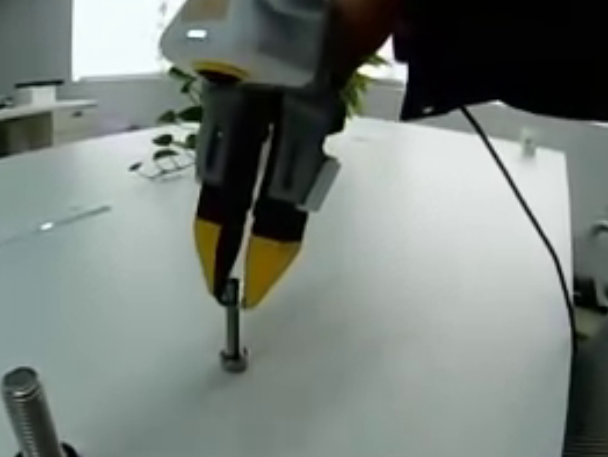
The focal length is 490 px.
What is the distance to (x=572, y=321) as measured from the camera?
38.3 centimetres

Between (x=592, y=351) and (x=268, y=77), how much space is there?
0.30 m

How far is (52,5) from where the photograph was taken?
4047mm

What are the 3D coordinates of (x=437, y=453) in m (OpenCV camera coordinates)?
(0.074, 0.118, 0.237)

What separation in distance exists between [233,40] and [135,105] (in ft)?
12.39

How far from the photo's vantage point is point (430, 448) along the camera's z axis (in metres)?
0.24

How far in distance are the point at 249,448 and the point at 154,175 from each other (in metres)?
0.67

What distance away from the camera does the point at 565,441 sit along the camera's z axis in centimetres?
27.5

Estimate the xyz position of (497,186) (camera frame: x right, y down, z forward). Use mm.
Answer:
(380, -88, 912)

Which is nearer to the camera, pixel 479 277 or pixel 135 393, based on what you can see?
pixel 135 393

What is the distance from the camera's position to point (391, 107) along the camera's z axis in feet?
8.15

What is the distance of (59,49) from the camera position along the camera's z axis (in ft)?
13.48

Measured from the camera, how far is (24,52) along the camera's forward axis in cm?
442.4

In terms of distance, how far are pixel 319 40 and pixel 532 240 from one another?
0.51 m

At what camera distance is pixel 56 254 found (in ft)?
1.53

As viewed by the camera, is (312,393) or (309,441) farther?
(312,393)
